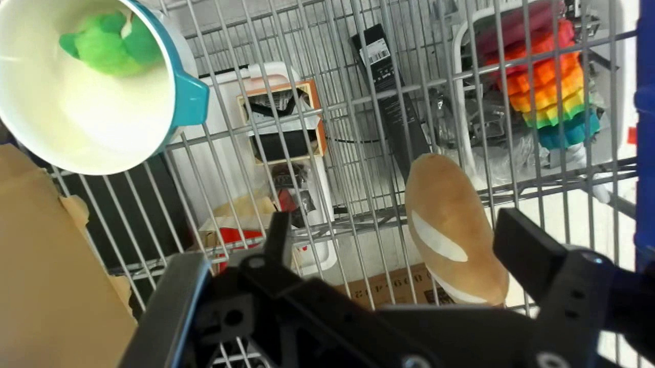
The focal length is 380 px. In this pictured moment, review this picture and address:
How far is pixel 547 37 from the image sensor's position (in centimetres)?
63.0

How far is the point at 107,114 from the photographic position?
0.290 metres

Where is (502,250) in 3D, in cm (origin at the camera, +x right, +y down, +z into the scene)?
(7.2, 2.7, 15.7)

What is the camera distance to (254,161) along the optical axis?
0.744 meters

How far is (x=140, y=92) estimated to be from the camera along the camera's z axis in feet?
0.930

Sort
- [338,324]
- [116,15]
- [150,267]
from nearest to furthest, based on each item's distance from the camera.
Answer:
[338,324] → [116,15] → [150,267]

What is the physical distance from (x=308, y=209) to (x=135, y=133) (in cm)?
49.3

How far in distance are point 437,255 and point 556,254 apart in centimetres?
16.0

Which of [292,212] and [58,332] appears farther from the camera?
[292,212]

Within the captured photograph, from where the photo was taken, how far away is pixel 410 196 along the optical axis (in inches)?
12.27

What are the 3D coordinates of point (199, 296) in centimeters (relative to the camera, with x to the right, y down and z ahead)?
(-3.5, 3.0, 10.2)

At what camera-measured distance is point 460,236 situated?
27.5 centimetres

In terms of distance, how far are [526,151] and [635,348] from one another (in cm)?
78.8

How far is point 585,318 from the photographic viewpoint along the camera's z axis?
8.3cm

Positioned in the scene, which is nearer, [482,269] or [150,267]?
[482,269]

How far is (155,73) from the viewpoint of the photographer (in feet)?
0.907

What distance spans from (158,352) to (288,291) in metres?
0.031

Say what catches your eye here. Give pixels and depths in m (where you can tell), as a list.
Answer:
- multicoloured toy (545, 82)
- white bowl (65, 117): 0.279 m
